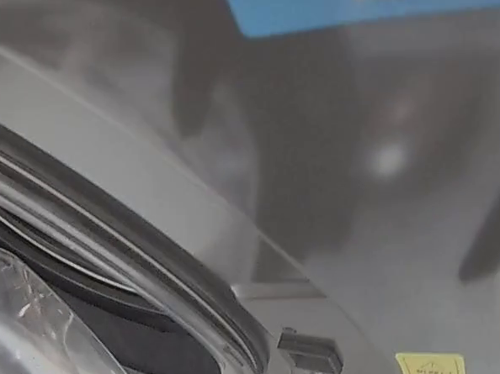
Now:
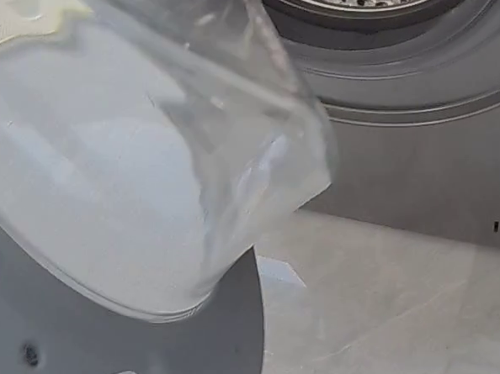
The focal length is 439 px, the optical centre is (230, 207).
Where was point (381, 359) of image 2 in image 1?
out of view
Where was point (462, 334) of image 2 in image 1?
out of view
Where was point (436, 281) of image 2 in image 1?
out of view
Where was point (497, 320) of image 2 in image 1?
out of view
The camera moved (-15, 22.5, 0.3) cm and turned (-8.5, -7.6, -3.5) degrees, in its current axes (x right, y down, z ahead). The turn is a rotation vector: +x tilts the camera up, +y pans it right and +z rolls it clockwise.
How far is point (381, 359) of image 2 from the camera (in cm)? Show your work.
Same point in image 1: out of view, so can't triangulate
Estimated depth ≈ 52.7 cm
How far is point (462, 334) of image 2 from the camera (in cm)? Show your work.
Same point in image 1: out of view, so can't triangulate
Estimated depth ≈ 49.7 cm
